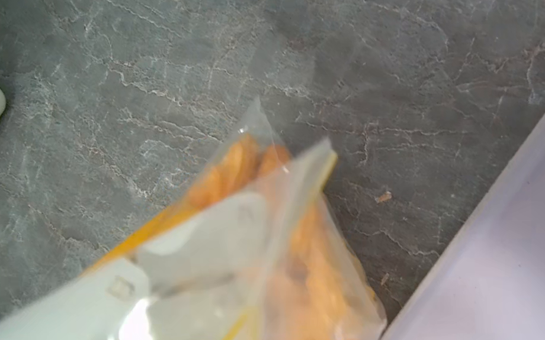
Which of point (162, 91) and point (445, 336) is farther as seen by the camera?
point (162, 91)

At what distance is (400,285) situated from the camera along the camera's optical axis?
0.621ft

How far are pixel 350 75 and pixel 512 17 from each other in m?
0.087

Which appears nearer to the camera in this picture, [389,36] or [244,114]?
[389,36]

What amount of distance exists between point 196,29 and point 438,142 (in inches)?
7.08

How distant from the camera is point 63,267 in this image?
1.031 feet

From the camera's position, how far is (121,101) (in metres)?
0.315

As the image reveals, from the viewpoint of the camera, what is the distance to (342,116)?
0.224 m

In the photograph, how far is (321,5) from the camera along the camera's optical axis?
24.5 cm

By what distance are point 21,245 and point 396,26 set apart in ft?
1.020

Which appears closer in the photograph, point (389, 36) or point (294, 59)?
point (389, 36)

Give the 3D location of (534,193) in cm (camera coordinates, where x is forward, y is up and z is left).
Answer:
(16.1, -0.9, -11.8)

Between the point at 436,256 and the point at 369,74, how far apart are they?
10.0 cm

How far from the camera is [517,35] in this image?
7.20 inches

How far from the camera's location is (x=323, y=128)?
0.229m

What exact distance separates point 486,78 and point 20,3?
388 millimetres

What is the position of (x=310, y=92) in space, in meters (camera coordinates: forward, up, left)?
(0.237, 0.042, -0.024)

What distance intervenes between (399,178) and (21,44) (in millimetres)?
342

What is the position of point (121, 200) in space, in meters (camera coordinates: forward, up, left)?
(0.297, -0.021, 0.099)

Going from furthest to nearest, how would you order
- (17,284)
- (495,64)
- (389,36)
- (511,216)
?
(17,284)
(389,36)
(495,64)
(511,216)

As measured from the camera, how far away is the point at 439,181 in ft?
0.621

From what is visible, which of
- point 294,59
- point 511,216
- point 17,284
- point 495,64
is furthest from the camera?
point 17,284

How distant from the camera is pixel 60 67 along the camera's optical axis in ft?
1.167
